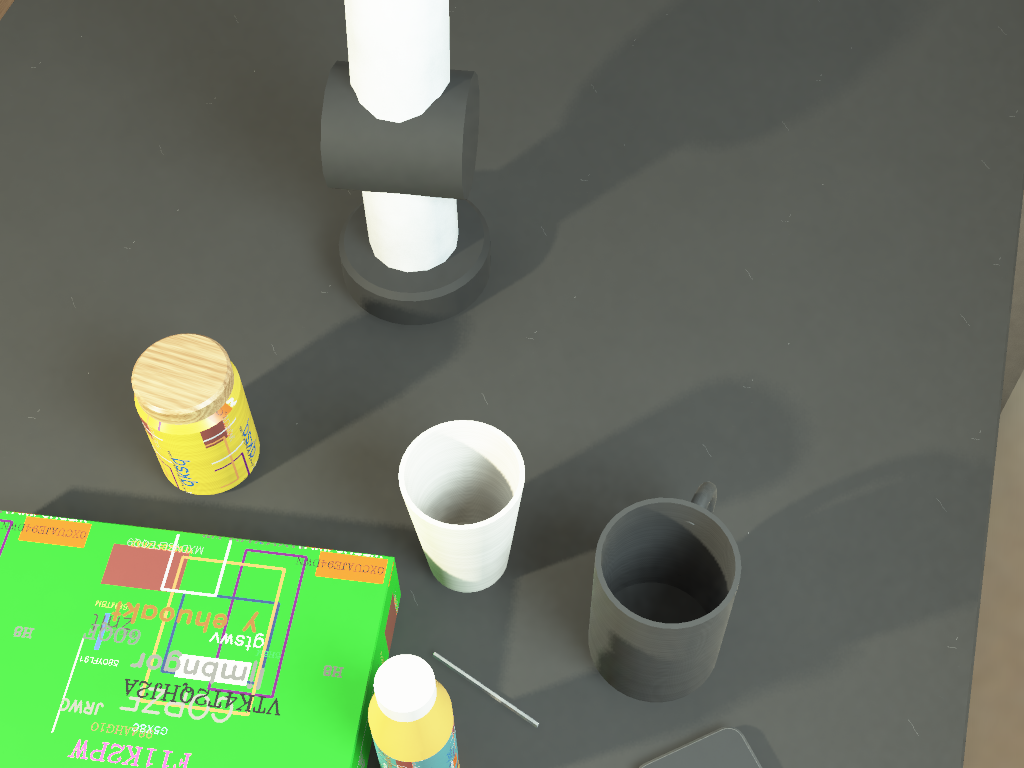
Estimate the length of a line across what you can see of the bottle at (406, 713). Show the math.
True size ≈ 4.2 cm
Endpoints: (368, 718), (451, 708)
Apparent size = √((451 − 368)² + (718 − 708)²) = 84 px
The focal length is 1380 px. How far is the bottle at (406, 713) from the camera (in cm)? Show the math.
Depth = focal length × true size ÷ apparent size = 1380 × 4.2 ÷ 84 = 69.0 cm
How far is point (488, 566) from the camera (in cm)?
81.1
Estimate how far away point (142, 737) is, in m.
0.74
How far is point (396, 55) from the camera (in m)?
0.80
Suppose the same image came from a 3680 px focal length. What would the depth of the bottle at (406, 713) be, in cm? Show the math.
Depth = focal length × true size ÷ apparent size = 3680 × 4.2 ÷ 84 = 184.0 cm
